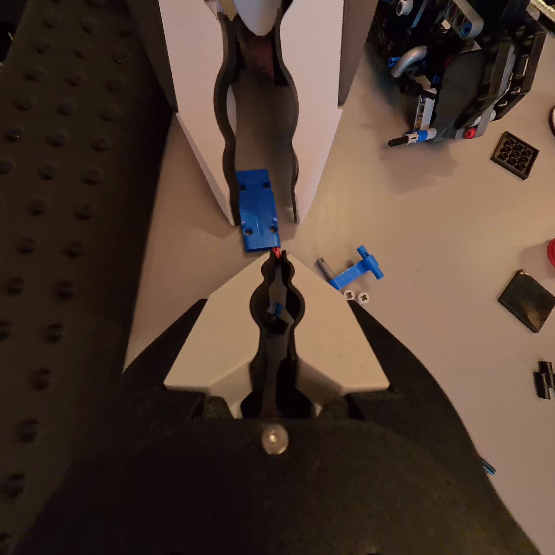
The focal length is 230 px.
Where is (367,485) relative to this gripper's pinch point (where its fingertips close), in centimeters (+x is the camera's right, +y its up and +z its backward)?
(1.6, -5.3, 10.9)

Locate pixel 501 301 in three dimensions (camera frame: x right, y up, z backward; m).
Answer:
(0.156, -0.017, -0.162)

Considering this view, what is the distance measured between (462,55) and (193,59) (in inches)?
6.42

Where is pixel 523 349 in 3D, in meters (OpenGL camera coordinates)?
(0.166, -0.049, -0.157)

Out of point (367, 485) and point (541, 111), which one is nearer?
point (367, 485)

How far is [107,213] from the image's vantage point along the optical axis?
0.430 ft

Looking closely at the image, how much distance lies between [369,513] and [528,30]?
0.24 metres

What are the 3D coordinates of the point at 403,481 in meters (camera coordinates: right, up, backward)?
(0.024, -0.038, -0.044)

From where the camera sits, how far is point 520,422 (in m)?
0.15

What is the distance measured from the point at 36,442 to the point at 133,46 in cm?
23.1

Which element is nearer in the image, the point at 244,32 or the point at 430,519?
the point at 430,519

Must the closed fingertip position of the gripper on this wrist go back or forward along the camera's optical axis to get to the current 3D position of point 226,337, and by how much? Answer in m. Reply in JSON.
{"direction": "back", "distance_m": 0.075}

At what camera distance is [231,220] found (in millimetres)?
150

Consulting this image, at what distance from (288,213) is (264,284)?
76 mm

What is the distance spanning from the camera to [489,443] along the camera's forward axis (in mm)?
142

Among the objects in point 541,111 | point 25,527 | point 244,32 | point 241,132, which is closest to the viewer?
point 25,527

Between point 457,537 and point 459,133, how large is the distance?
0.21 meters

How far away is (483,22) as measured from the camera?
130 mm

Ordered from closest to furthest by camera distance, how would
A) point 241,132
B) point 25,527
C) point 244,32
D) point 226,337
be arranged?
point 226,337 < point 25,527 < point 244,32 < point 241,132

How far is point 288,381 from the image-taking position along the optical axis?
13.9 cm

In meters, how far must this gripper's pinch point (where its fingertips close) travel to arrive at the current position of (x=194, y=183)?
0.08

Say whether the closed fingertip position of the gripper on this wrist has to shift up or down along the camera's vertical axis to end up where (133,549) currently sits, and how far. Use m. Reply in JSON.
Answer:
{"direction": "down", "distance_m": 0.057}

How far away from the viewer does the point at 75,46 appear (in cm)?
14.7

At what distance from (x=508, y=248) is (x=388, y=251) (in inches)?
3.70

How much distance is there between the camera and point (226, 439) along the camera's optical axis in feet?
0.16

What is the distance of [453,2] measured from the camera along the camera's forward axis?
0.428 ft

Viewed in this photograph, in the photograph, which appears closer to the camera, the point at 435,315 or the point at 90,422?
the point at 90,422
